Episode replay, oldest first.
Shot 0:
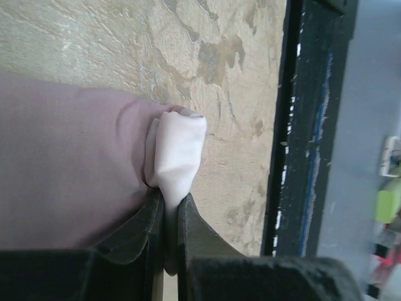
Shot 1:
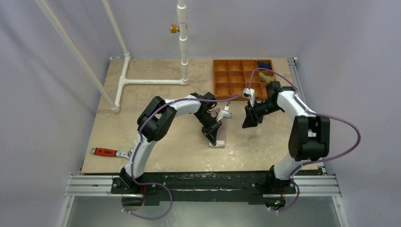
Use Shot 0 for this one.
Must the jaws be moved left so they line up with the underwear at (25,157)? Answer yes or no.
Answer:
yes
